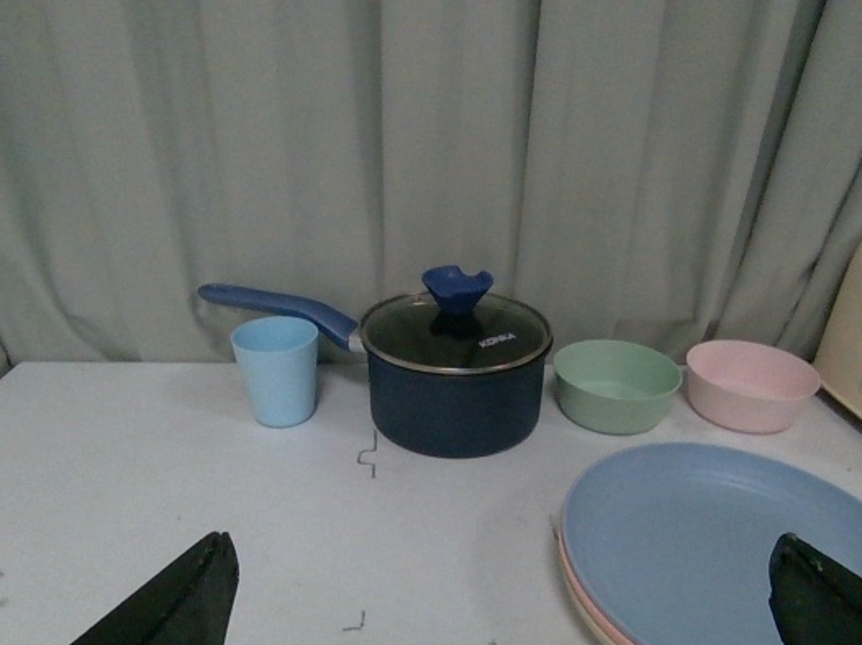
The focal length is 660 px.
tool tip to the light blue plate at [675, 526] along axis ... 284 mm
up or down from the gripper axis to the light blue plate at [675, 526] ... down
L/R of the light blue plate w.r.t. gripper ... right
